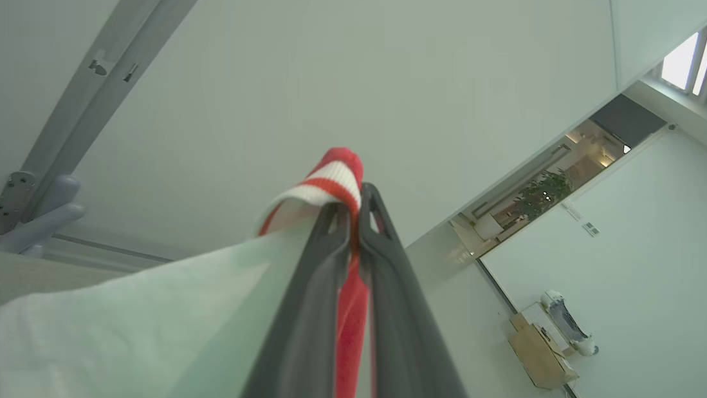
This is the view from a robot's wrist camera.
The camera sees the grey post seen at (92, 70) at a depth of 428 millimeters.
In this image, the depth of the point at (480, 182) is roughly 965 millimeters.
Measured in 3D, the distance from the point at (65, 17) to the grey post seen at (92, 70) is 75 millimeters.
